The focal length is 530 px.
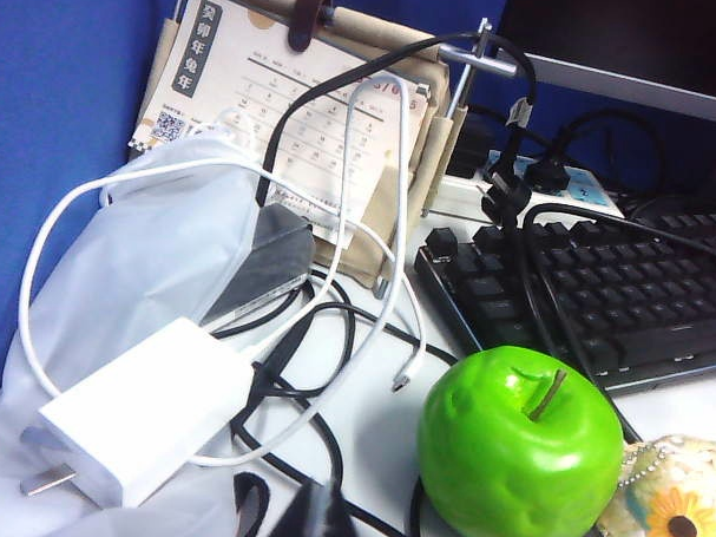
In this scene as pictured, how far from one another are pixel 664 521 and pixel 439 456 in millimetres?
88

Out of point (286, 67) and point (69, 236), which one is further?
point (286, 67)

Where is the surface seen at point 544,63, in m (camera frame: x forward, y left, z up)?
(0.368, -0.128, 0.141)

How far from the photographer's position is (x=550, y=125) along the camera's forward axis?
0.54 m

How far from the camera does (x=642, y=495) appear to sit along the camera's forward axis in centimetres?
20.9

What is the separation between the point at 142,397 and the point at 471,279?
203mm

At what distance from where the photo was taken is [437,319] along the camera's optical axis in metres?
0.35

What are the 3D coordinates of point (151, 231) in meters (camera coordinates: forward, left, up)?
(0.281, 0.107, 0.019)

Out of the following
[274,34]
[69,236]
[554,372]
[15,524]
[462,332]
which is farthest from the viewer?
[274,34]

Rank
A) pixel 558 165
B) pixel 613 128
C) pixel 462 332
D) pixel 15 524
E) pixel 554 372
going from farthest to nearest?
pixel 613 128, pixel 558 165, pixel 462 332, pixel 554 372, pixel 15 524

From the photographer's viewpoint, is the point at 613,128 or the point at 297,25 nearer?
the point at 297,25

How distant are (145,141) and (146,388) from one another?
0.699ft

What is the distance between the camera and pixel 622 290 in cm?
34.9

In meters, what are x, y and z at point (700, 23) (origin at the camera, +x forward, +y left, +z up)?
(0.352, -0.228, 0.164)

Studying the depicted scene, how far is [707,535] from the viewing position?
0.631ft

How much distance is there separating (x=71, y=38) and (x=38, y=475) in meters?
0.20

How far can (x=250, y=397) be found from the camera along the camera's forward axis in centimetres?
26.0

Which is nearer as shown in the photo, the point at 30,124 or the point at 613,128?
the point at 30,124

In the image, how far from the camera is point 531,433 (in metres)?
0.20

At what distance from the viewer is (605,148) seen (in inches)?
21.97

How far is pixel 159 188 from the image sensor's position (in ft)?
1.07

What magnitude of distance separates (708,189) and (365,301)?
1.311 feet

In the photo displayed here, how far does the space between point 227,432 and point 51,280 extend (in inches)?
4.34
